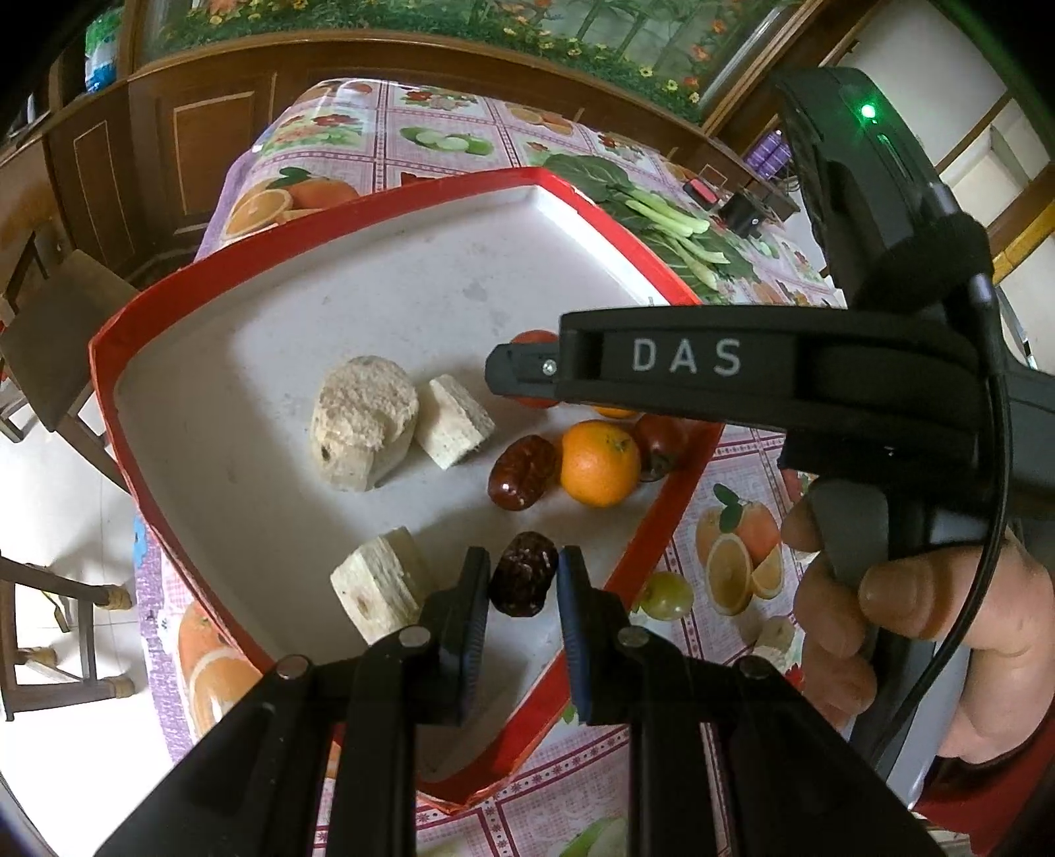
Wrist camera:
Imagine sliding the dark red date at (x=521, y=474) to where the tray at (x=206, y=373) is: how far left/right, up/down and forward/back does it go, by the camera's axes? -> Left: 0.123 meters / up: 0.039 meters / back: 0.023 meters.
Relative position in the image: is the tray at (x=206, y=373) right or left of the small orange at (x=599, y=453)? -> Left.
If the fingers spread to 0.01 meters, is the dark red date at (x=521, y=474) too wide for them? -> Yes.
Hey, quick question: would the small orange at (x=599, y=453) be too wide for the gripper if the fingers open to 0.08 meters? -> No.
